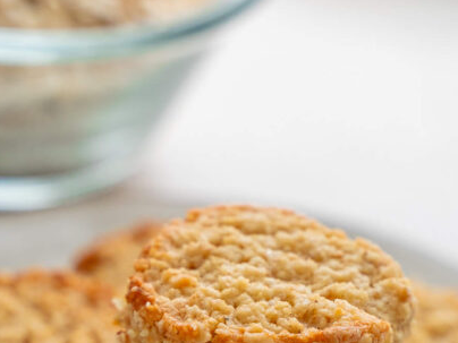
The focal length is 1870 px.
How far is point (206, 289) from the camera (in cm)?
38.9
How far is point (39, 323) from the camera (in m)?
0.465
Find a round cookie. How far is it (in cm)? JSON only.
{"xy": [265, 307], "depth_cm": 38.5}
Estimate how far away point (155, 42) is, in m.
0.514
